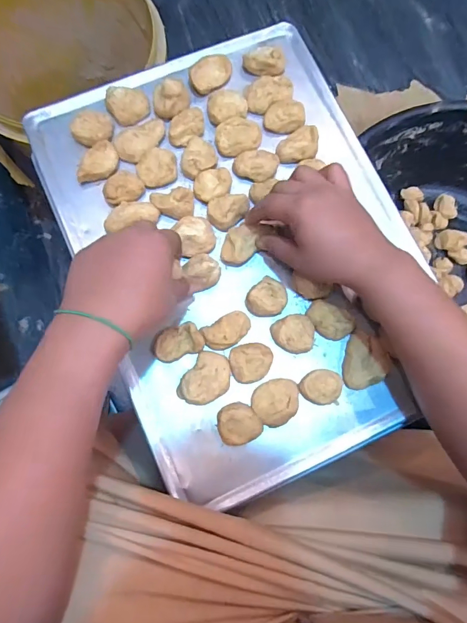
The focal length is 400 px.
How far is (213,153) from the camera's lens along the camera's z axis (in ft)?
1.386

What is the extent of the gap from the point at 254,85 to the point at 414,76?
0.632 m

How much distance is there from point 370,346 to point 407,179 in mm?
542

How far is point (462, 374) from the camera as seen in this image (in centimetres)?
30.7

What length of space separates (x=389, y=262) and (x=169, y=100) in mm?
280

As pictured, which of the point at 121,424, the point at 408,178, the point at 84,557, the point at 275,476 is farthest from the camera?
the point at 408,178

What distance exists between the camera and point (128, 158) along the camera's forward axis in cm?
41.4

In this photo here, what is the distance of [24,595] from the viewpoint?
0.230 metres

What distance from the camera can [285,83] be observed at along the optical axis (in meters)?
0.436

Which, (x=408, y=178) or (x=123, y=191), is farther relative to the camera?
(x=408, y=178)

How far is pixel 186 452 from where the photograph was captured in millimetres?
372

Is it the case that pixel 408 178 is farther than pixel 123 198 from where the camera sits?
Yes

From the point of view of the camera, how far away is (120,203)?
40.1 cm

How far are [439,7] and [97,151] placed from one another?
36.62 inches

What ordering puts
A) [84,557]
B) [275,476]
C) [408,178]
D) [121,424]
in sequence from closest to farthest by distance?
[84,557], [275,476], [121,424], [408,178]

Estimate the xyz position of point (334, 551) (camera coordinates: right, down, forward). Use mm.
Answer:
(90, 212, 352)

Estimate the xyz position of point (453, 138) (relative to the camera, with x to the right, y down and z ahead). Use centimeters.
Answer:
(40.4, -31.8, 73.0)

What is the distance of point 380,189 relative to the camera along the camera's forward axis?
0.431 m

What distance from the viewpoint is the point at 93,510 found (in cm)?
30.4

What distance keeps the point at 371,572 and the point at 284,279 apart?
275 mm

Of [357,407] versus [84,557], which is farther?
[357,407]

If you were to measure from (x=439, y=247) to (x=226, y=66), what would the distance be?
0.571 meters

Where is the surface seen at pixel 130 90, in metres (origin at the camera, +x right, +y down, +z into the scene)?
(-0.109, -0.234, 0.421)
